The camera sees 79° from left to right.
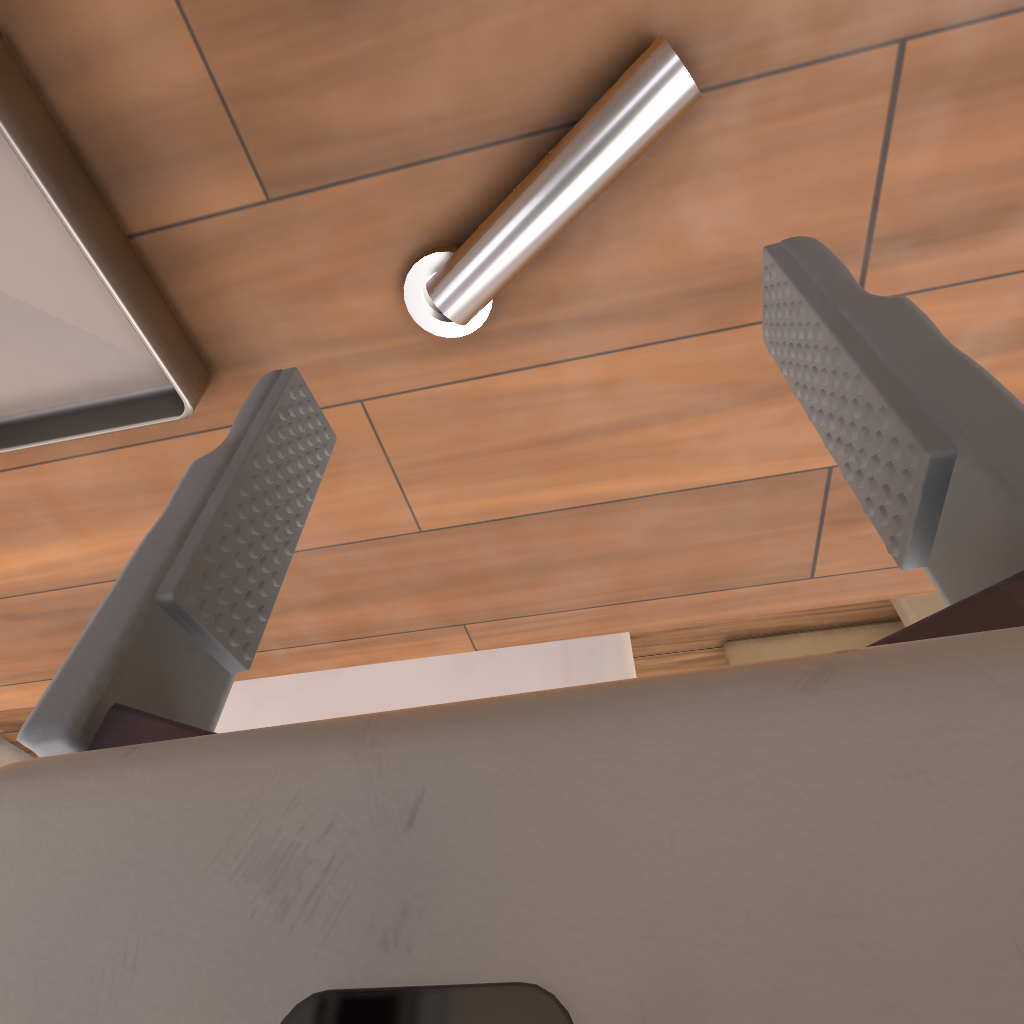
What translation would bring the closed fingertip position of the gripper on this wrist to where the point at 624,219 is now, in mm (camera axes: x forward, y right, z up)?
(93, 40, 75)

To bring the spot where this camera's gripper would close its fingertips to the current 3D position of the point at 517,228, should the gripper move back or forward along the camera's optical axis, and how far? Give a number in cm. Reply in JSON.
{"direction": "forward", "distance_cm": 7.4}

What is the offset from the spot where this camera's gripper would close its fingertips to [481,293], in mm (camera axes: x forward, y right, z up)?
(90, -14, 46)

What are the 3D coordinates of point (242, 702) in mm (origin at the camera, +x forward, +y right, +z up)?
(1205, -529, -374)

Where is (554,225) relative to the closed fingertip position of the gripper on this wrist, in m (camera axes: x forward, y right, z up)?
(0.074, 0.012, 0.064)

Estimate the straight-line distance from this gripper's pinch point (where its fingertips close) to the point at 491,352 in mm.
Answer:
136

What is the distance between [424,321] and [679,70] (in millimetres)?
125

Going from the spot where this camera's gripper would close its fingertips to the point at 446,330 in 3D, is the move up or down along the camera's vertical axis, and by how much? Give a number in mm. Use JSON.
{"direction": "up", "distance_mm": 40}

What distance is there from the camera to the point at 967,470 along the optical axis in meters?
0.072

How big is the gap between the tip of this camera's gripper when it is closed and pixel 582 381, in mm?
146

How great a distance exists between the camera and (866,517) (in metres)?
0.341

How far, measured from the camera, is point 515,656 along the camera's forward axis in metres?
1.142

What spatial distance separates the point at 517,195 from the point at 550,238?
18 mm

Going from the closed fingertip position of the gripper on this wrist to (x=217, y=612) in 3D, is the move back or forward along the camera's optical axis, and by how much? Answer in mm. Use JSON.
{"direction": "back", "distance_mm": 39}

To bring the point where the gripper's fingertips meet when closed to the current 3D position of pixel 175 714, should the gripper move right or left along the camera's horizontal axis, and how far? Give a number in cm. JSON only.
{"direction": "left", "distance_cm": 5.5}

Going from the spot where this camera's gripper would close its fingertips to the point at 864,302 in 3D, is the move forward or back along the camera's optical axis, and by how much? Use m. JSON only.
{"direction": "back", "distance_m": 0.043}

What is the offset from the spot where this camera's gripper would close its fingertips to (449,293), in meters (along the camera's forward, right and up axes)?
(0.090, -0.026, 0.046)

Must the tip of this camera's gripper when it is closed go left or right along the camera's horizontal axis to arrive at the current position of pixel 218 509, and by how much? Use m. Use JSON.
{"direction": "left", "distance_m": 0.055}

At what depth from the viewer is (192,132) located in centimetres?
21.5

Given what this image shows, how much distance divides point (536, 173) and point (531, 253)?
26 mm
